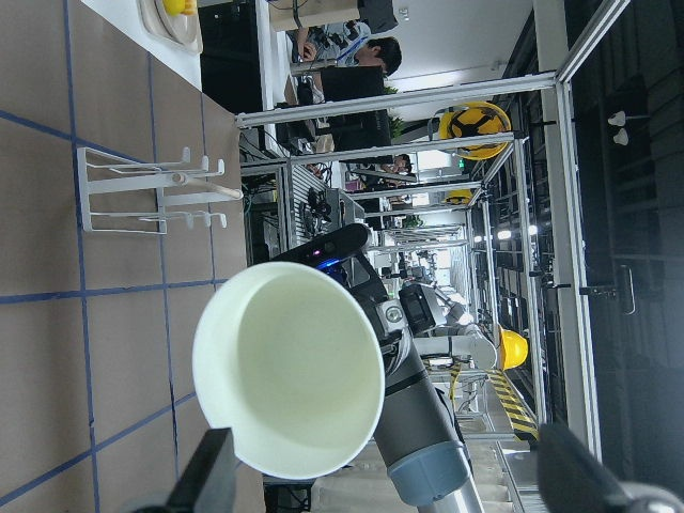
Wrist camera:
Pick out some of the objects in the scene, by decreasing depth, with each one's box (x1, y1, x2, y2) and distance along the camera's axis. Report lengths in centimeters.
- white tray: [139, 0, 203, 53]; 128.1 cm
- white cup rack: [77, 146, 243, 234]; 82.0 cm

